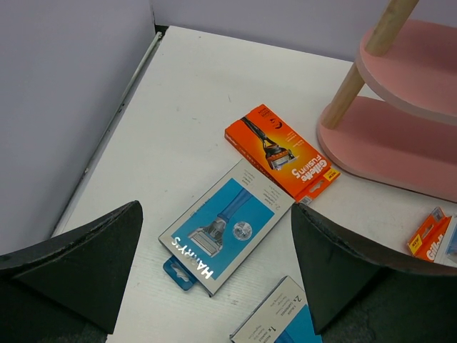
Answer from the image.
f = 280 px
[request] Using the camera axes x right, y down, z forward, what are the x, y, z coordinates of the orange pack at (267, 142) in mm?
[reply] (72, -57, 500)
